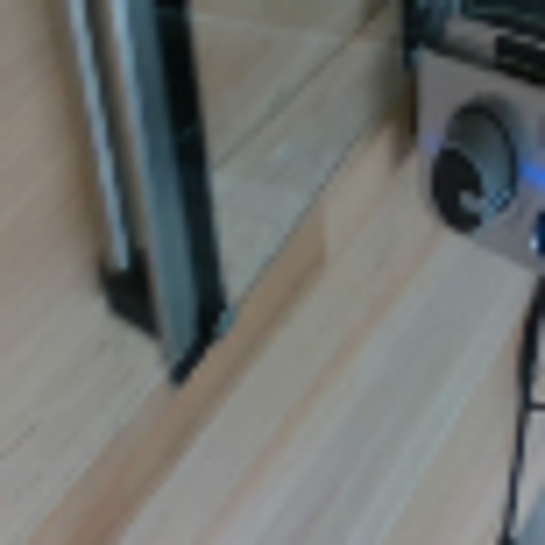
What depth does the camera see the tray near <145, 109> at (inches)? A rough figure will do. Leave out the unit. 10
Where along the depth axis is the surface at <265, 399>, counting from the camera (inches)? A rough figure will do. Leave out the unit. 16
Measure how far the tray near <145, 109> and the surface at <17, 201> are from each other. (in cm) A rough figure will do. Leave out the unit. 5
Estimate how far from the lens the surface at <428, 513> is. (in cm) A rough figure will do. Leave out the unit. 59
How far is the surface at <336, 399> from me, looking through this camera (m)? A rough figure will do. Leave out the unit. 0.46
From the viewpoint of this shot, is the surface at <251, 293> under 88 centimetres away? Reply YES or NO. YES
